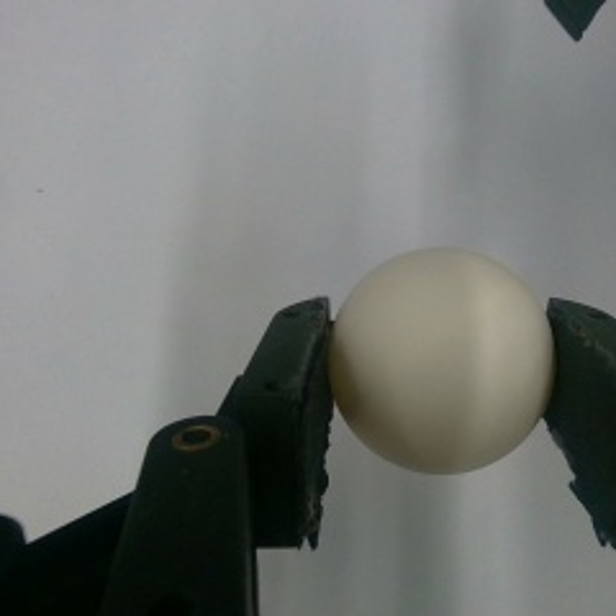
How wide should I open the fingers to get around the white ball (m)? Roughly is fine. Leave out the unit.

0.03

